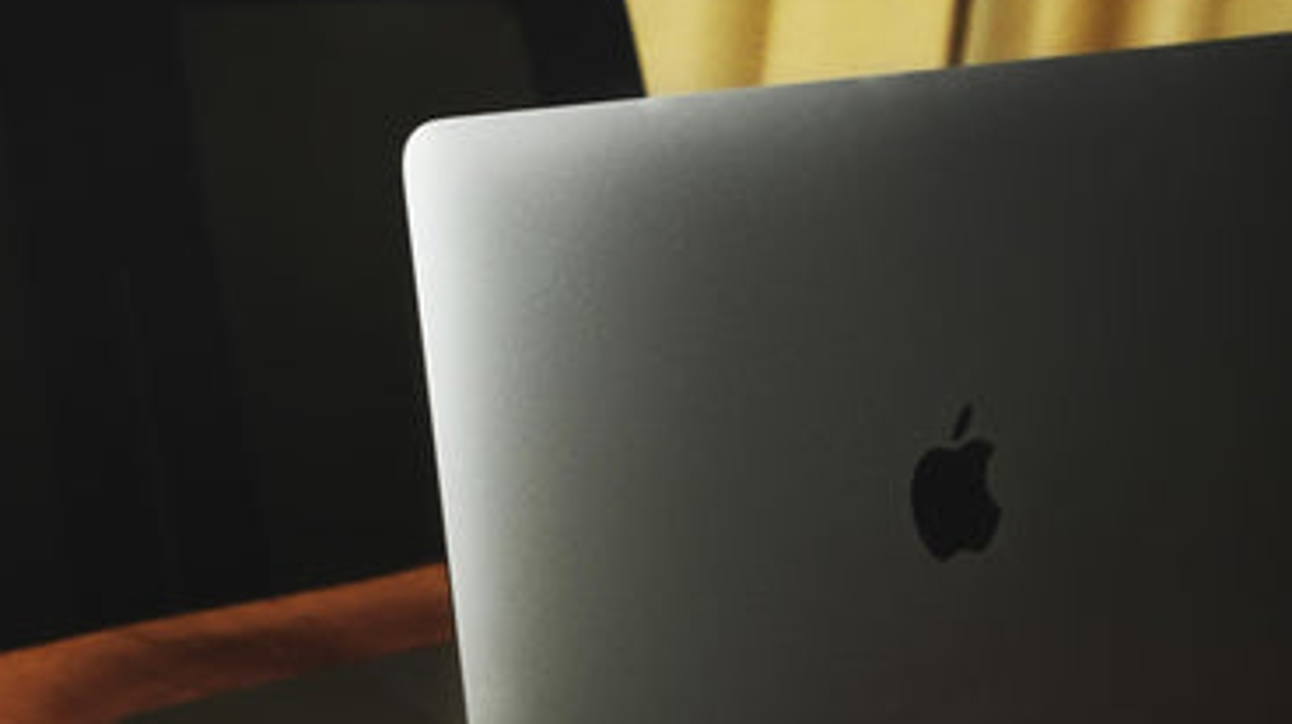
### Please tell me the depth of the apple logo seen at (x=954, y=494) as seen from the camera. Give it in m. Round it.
Looks like 0.73 metres.

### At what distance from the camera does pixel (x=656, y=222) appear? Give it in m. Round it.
About 0.66 metres from the camera.

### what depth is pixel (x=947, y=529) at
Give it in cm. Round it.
It's 72 centimetres away.

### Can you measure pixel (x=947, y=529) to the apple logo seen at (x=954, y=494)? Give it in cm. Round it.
Somewhere around 1 centimetre.

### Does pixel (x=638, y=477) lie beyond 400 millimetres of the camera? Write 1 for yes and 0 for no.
1

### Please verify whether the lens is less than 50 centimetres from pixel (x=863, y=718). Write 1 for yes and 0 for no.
0

